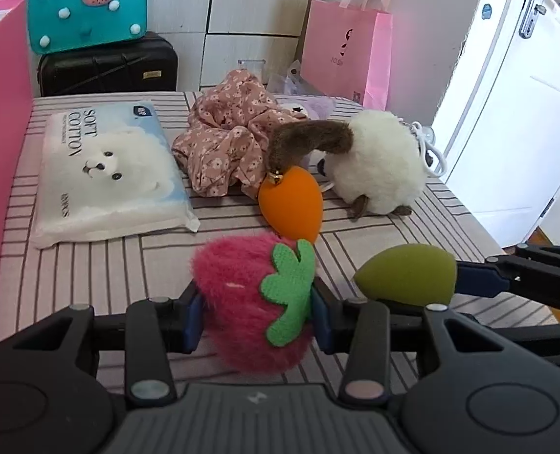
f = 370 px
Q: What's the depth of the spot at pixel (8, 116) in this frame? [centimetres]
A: Its depth is about 18.9 centimetres.
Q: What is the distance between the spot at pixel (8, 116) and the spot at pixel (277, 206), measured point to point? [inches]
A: Roughly 7.6 inches.
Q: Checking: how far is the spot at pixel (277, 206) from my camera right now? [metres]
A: Maybe 0.218 metres.
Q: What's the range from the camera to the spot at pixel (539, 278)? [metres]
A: Close to 0.154 metres.
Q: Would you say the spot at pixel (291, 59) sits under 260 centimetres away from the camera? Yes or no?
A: yes
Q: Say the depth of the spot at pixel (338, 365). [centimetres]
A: Approximately 17.4 centimetres.
